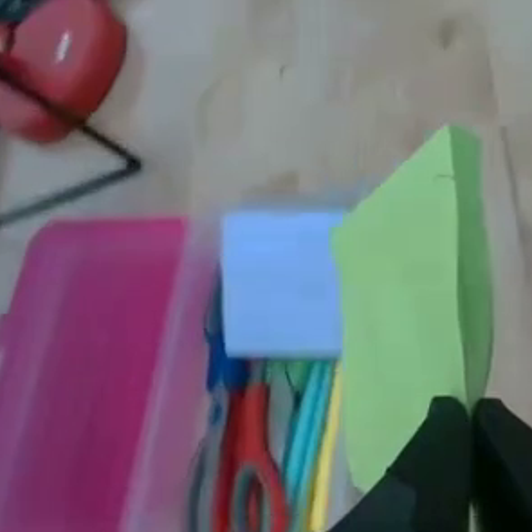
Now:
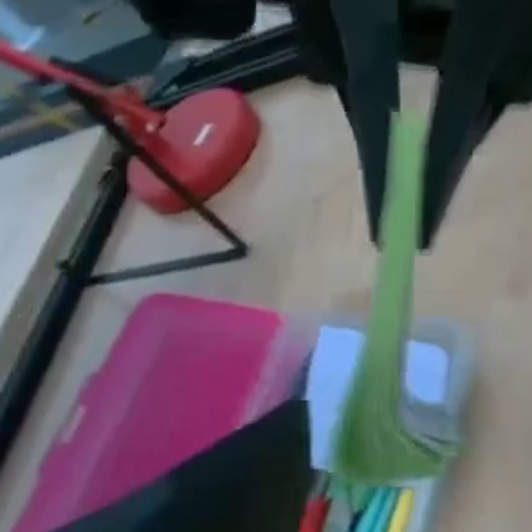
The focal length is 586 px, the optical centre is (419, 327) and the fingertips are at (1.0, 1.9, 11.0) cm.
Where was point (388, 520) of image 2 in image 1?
[329, 395]
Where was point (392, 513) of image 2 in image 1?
[331, 388]
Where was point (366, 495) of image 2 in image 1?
[303, 374]
